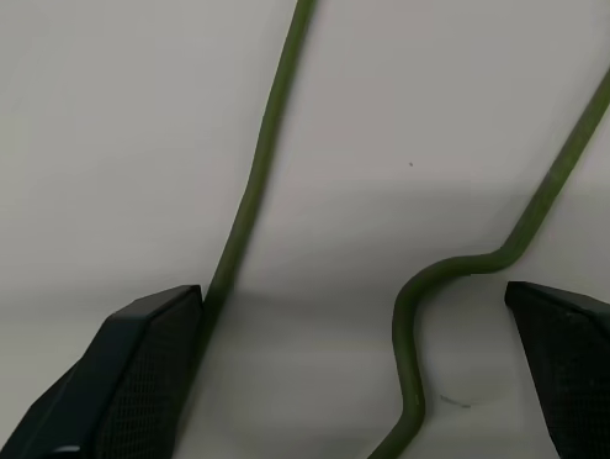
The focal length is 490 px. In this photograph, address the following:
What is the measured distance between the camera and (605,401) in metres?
0.068

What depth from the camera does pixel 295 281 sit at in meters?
0.101

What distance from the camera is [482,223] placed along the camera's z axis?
0.102 metres

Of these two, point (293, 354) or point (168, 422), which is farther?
point (293, 354)

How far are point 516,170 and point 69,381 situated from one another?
0.303 feet

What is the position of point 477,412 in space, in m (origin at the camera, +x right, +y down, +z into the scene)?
(0.033, 0.035, 0.092)

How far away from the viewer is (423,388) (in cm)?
9.4

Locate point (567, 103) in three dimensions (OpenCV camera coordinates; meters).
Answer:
(0.057, -0.028, 0.107)

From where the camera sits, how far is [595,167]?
0.104 meters

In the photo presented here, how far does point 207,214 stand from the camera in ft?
0.345

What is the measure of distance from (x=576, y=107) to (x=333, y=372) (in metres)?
0.078

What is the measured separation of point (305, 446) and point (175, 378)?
0.030 m

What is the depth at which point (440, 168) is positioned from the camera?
0.342ft

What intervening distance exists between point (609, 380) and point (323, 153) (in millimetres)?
67

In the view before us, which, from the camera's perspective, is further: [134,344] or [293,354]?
[293,354]

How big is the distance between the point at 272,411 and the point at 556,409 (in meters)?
0.052

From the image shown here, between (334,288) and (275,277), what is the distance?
0.041 ft

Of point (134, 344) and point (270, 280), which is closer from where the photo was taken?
point (134, 344)

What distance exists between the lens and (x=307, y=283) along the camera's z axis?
0.332ft

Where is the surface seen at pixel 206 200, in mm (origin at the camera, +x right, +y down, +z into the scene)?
(-21, -6, 106)

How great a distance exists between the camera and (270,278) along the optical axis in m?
0.102
